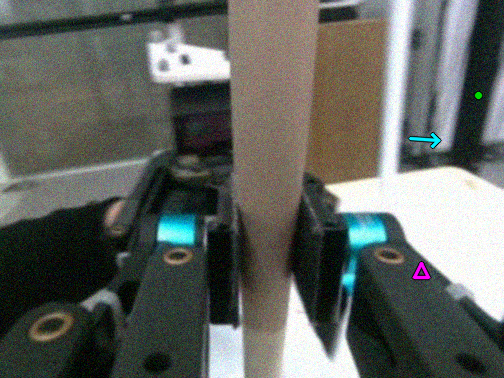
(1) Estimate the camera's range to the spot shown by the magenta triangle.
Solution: 0.07 m.
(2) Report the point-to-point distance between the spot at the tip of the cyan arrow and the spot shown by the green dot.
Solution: 0.25 m.
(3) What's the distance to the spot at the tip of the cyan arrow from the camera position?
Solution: 1.45 m.
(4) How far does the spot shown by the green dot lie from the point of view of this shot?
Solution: 1.24 m.
